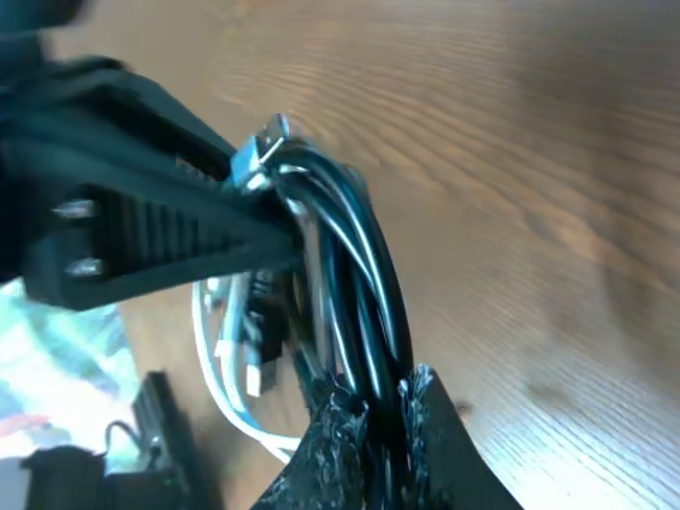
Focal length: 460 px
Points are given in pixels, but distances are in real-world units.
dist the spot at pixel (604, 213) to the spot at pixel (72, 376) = 1074 mm.
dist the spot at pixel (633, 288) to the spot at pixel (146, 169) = 238 mm.
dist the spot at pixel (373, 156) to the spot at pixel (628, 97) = 226 mm.
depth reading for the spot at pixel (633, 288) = 234 mm.
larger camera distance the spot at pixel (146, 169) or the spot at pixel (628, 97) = The spot at pixel (628, 97).
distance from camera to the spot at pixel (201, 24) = 852 mm.
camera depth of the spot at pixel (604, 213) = 257 mm.
